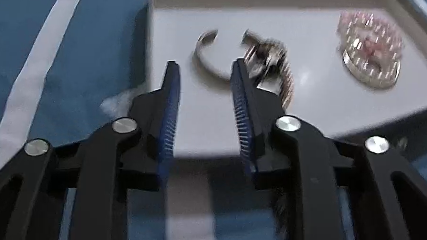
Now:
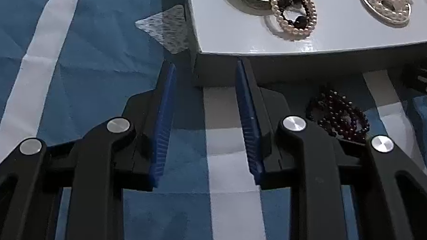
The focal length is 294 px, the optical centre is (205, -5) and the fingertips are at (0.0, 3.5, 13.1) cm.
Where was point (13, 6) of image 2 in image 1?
out of view
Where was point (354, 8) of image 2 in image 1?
[336, 74]
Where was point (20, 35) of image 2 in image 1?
out of view
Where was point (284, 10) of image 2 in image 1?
[258, 84]
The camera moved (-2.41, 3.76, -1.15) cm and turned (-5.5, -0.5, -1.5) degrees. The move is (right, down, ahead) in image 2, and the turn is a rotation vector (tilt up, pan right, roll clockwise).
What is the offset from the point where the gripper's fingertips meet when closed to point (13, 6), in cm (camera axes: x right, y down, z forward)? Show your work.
Same point in image 1: out of view, so can't triangulate
Estimated depth ≈ 20.5 cm
Right of the camera ≈ -15.9 cm
Down from the camera ≈ 0.9 cm
Offset = (right, down, depth) - fingertips = (-15.9, 0.9, 20.5) - (0.0, 3.5, 13.1) = (-15.9, -2.6, 7.4) cm
Between the fingers? no
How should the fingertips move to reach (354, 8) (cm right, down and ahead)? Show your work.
Same point in image 1: (336, 74)
Lens distortion: too large to triangulate
Estimated depth ≈ 25.5 cm
Right of the camera ≈ 14.3 cm
Down from the camera ≈ 1.3 cm
Offset = (right, down, depth) - fingertips = (14.3, 1.3, 25.5) - (0.0, 3.5, 13.1) = (14.3, -2.2, 12.4) cm
Between the fingers? no
